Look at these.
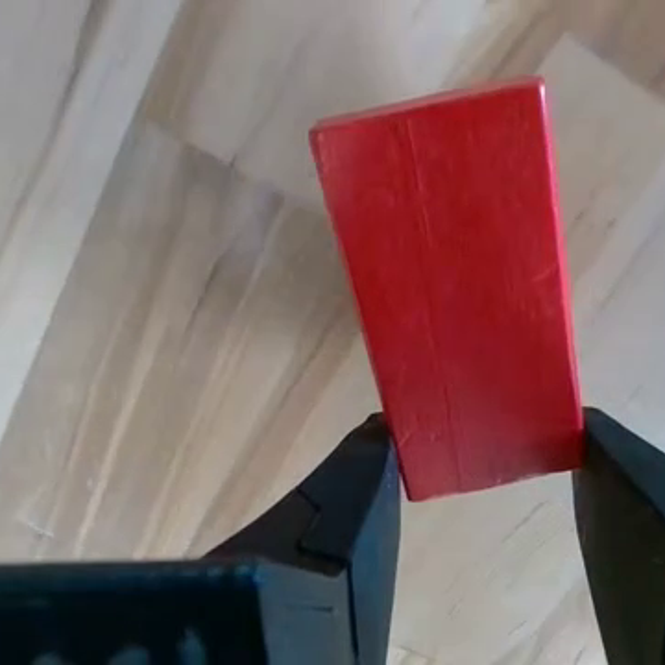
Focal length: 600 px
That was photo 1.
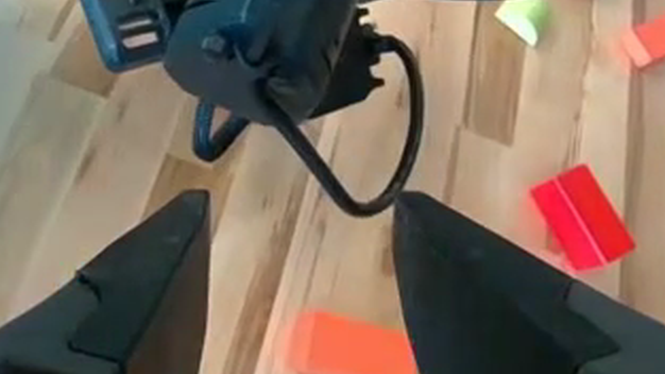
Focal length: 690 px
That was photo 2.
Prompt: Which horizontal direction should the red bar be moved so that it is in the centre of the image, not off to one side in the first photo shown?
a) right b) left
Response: b

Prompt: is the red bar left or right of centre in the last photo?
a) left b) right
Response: b

